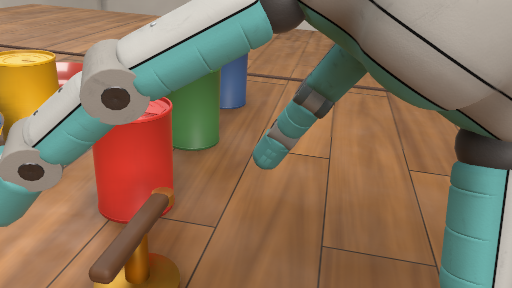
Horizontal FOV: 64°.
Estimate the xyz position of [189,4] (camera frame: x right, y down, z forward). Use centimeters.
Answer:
(-2.1, -4.4, 13.1)

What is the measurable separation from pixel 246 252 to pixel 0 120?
0.909 ft

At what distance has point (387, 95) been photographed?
73.5 centimetres

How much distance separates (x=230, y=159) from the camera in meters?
0.470

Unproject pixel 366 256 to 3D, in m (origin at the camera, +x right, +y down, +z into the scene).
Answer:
(0.088, 0.090, 0.330)

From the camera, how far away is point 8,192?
14.3 centimetres

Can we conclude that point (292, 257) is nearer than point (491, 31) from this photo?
No

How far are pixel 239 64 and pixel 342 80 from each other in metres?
0.387

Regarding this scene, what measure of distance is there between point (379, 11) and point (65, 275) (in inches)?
10.97

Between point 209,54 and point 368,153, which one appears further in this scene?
point 368,153

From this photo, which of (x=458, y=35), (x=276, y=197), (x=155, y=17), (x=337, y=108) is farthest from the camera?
(x=155, y=17)

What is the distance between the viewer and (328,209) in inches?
15.29

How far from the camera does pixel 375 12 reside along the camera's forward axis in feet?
0.355

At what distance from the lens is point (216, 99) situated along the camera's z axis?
18.80 inches

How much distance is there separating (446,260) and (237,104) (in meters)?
0.496

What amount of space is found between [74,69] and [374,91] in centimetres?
50.9

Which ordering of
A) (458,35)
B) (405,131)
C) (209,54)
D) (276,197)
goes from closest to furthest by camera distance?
(458,35) → (209,54) → (276,197) → (405,131)

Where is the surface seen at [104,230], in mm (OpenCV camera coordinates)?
(-125, 71, 339)

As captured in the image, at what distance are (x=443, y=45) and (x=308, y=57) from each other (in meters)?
0.898

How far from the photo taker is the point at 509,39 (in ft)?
0.330

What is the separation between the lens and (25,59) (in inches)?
17.83

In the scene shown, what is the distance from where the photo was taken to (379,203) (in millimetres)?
404

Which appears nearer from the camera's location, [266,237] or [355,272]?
[355,272]
